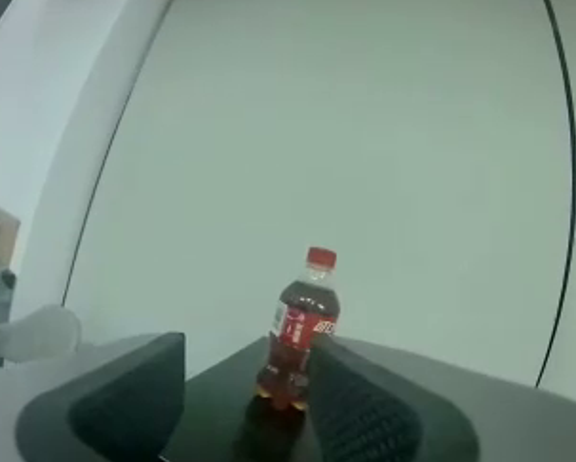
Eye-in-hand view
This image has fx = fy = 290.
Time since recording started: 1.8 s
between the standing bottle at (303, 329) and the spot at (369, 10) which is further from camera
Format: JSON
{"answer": "spot at (369, 10)"}

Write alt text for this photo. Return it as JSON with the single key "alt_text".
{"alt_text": "A bottle of dark drink with a red cap and red label, seen past the dark fingers of a gripper, with a pale wall behind it."}

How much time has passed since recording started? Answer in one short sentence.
1.8 s have passed since recording started.

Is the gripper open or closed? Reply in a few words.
The gripper is open

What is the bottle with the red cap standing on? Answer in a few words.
A dark, shiny surface

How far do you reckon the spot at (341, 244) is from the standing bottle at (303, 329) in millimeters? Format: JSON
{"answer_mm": 584}

